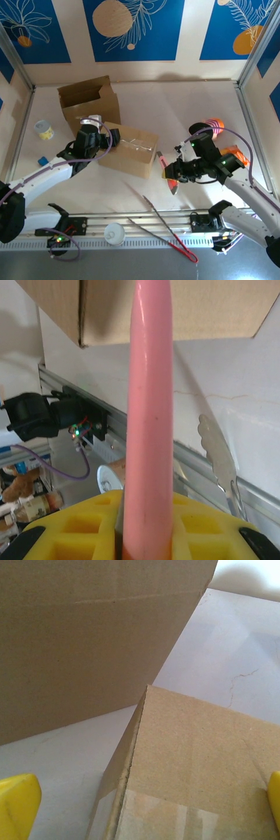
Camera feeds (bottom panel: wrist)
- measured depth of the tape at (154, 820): 8 cm.
